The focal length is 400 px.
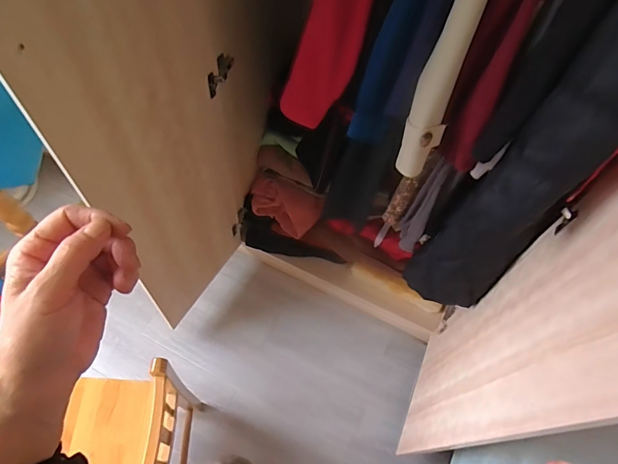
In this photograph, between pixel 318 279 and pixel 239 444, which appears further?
pixel 318 279

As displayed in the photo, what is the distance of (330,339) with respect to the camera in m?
1.383

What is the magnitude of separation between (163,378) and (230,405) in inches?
22.63

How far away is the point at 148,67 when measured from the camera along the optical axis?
657 millimetres

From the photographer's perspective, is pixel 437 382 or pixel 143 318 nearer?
pixel 437 382

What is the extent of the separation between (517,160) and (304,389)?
102.1cm

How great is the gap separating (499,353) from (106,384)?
2.960 feet

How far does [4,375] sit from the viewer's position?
0.792ft

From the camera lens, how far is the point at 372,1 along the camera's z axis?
629 millimetres

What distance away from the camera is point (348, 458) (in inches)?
48.20

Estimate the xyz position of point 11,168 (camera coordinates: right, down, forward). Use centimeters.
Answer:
(-68.7, -14.7, 88.8)

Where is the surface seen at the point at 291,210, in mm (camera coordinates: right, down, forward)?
(-58, -69, 1305)

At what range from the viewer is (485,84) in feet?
1.962

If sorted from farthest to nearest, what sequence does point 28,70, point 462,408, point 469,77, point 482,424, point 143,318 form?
point 143,318
point 462,408
point 482,424
point 469,77
point 28,70

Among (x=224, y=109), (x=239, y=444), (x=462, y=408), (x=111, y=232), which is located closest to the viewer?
(x=111, y=232)

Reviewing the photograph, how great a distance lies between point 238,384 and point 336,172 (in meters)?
0.792

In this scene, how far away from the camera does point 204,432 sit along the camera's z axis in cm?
116.2

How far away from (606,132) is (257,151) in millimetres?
909

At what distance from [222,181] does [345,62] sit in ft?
1.760

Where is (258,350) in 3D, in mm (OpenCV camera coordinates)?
(-178, 408, 1376)

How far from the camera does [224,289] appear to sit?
1.401 m

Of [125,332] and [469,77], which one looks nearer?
[469,77]

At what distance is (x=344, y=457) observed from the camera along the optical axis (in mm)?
1227
